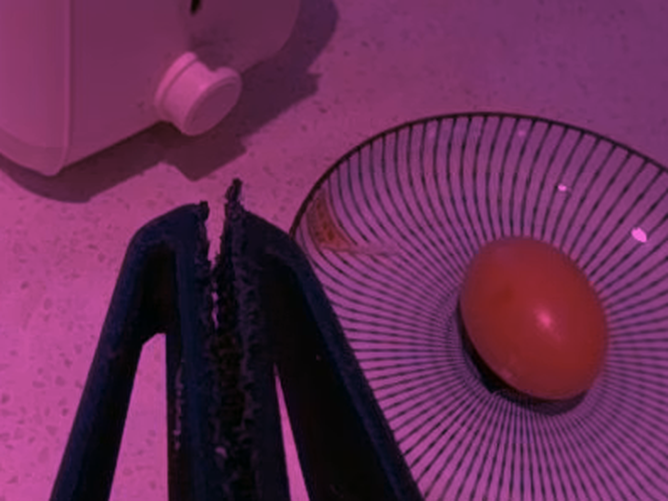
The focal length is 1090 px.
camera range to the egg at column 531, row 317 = 38.0 cm
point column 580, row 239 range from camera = 44.2 cm
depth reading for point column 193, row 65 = 37.4 cm
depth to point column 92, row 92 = 35.7 cm
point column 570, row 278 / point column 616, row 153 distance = 8.1 cm
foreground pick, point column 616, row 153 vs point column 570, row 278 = Point column 570, row 278
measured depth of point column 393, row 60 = 49.1 cm
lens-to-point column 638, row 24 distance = 54.2 cm
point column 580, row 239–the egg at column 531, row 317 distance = 7.3 cm
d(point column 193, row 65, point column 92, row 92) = 3.8 cm
